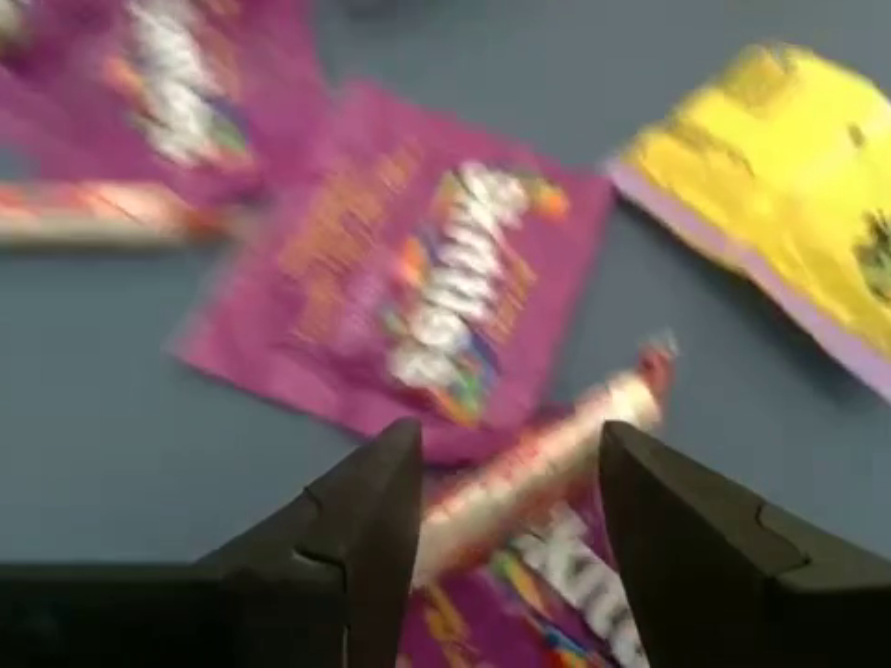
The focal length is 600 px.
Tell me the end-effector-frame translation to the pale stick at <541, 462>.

right 0.5 cm, down 0.8 cm and forward 0.5 cm

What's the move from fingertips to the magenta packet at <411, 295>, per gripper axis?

left 2.2 cm, up 1.7 cm and forward 3.4 cm

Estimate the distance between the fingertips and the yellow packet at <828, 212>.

about 9.4 cm

